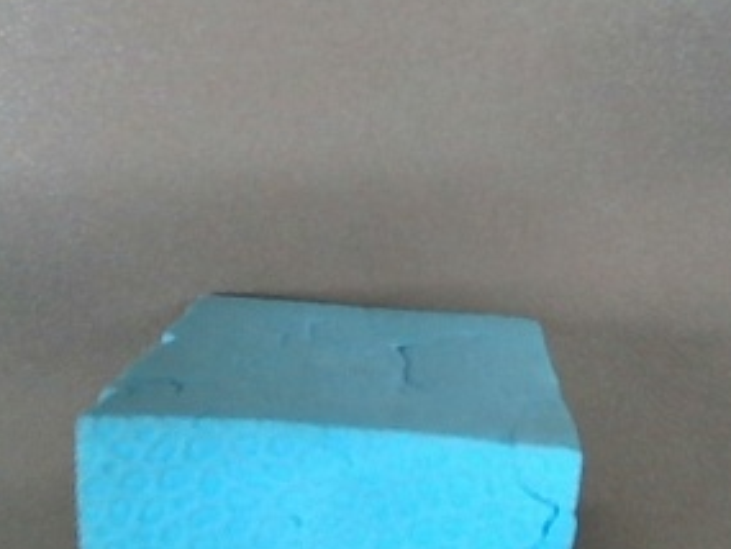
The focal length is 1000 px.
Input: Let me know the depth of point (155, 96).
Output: 6.7 in
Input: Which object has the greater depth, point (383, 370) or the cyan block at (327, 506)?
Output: point (383, 370)
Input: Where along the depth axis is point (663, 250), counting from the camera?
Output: 6.6 in
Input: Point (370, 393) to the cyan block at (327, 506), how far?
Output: 0.6 in
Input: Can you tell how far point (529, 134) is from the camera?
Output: 6.5 in
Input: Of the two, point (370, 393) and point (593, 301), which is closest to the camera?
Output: point (370, 393)
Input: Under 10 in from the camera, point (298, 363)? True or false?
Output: true
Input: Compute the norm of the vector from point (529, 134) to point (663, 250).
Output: 1.2 in
